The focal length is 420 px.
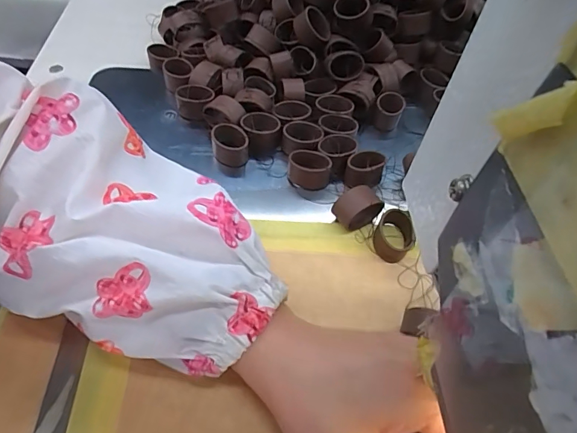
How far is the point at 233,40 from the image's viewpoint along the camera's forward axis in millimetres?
388

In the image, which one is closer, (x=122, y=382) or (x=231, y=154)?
(x=122, y=382)

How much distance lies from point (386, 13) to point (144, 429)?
14.96 inches

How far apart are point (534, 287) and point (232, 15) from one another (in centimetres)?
37.5

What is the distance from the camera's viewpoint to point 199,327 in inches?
7.27

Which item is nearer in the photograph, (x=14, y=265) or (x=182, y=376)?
(x=14, y=265)

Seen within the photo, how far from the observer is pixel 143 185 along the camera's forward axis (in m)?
0.222

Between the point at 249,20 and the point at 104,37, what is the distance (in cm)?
22.0

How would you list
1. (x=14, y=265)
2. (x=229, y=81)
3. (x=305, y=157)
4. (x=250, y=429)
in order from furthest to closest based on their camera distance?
1. (x=229, y=81)
2. (x=305, y=157)
3. (x=250, y=429)
4. (x=14, y=265)

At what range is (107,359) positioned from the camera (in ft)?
0.739

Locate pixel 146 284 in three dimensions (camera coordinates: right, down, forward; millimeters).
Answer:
(-62, 30, 183)

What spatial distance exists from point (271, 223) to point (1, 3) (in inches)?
21.38

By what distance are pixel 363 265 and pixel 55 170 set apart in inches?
7.39

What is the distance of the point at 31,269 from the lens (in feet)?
0.617

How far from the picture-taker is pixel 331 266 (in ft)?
0.902

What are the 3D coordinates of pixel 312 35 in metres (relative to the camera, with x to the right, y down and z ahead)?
(0.021, -0.159, 0.366)

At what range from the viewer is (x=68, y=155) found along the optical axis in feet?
0.666

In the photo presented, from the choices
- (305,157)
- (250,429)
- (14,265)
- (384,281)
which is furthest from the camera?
(305,157)

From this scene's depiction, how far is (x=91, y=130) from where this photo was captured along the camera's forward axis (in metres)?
0.211

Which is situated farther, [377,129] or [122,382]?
[377,129]

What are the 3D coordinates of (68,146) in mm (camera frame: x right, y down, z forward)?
(-109, -34, 207)

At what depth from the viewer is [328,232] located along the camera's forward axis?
0.288 metres

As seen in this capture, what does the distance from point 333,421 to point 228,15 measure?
34.8 centimetres
